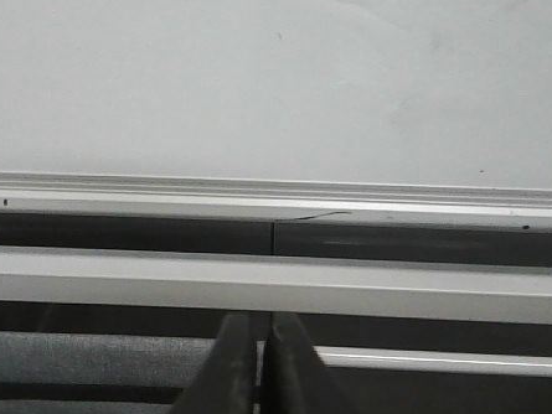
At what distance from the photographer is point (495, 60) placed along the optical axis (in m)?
0.220

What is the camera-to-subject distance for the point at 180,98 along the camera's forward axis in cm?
23.4

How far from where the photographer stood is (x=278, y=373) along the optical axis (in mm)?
91

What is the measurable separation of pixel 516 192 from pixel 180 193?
0.140 m

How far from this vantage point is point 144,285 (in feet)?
0.947

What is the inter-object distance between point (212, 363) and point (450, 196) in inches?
7.40

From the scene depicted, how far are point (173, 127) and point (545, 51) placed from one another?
14.0cm

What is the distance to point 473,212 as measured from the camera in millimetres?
257

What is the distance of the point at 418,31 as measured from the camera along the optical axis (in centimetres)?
21.4

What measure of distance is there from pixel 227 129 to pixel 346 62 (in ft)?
0.176

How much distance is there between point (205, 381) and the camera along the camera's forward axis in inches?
3.40

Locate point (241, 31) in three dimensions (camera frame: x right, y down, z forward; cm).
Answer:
(-1.2, -6.3, 21.6)

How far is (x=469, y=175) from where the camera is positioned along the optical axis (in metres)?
0.251

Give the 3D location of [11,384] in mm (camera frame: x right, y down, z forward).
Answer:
(-145, 97, 339)

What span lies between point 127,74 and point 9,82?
46 mm

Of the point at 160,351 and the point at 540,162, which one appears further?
the point at 160,351

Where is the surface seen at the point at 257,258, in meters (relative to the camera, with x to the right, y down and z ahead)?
(-0.009, 0.024, 0.291)

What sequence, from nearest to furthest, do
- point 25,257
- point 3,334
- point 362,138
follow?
point 362,138 < point 25,257 < point 3,334

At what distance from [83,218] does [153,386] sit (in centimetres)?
11.4

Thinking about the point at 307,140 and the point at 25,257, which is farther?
the point at 25,257

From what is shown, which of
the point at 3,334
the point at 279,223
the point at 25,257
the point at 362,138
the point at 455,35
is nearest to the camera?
the point at 455,35

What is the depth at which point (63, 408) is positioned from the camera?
0.349 m

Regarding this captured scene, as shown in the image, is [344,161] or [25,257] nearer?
[344,161]
